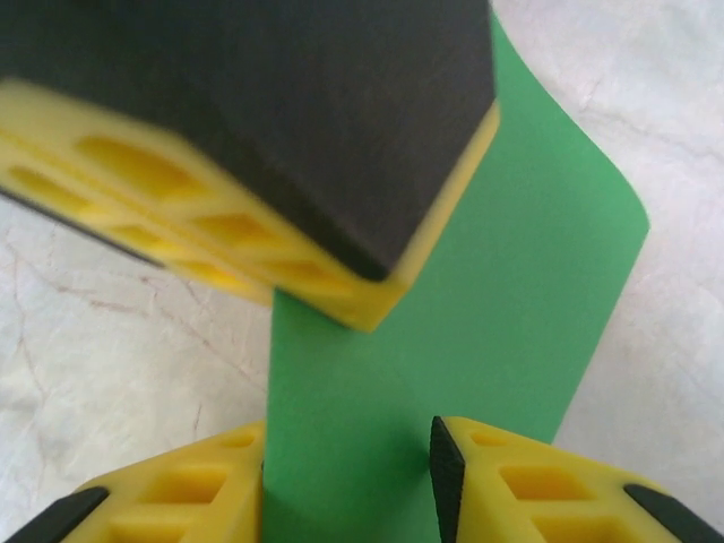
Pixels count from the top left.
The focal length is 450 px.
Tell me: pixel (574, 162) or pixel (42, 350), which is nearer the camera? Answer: Pixel (42, 350).
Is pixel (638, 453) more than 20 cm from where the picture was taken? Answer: No.
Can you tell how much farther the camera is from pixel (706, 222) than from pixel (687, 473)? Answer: 3.7 cm.
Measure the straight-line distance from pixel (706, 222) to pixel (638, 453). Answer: 9.0 cm.
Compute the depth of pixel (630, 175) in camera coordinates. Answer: 15.8 cm.
